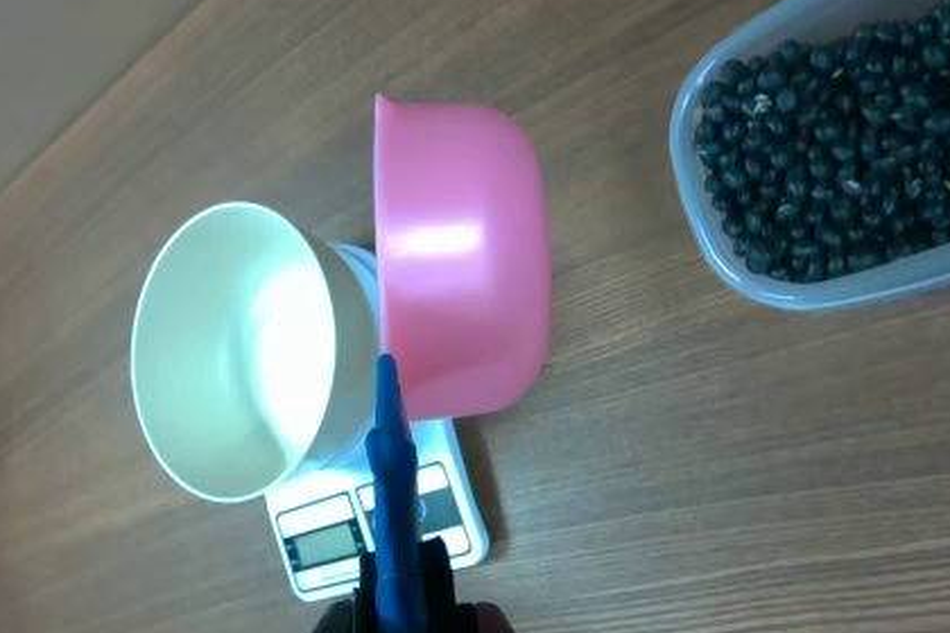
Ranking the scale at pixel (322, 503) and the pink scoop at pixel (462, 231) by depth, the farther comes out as the scale.
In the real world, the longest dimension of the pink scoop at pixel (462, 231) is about 2.5 inches.
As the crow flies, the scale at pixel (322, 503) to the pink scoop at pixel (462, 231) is 14.1 inches.
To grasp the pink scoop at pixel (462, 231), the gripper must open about 1.3 inches.
